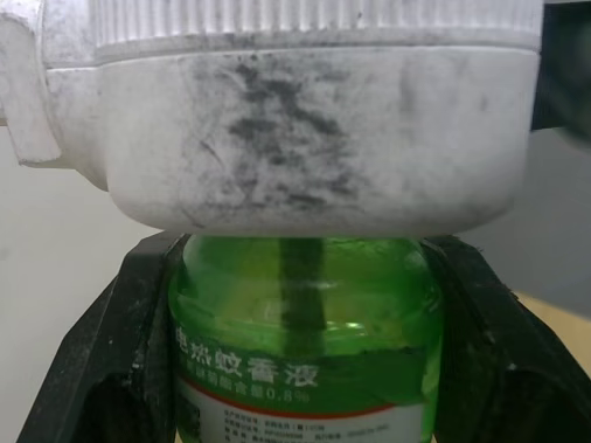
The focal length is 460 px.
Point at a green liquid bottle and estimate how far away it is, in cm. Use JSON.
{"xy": [307, 351], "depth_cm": 5.8}
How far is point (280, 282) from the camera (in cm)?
6.2
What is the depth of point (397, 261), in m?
0.066
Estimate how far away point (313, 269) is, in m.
0.062
